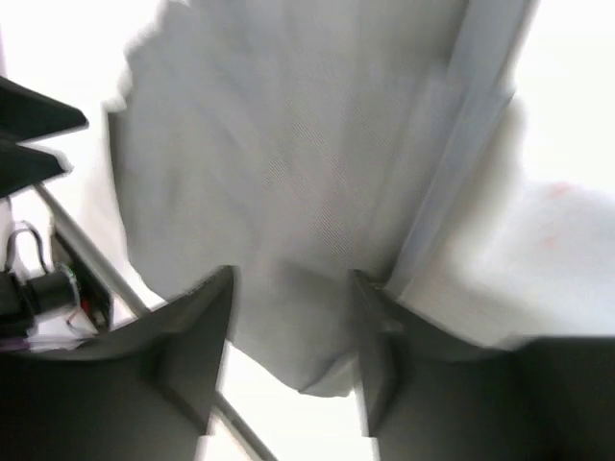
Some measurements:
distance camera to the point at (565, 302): 16.2cm
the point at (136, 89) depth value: 29.4cm
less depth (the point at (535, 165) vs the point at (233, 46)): the point at (535, 165)
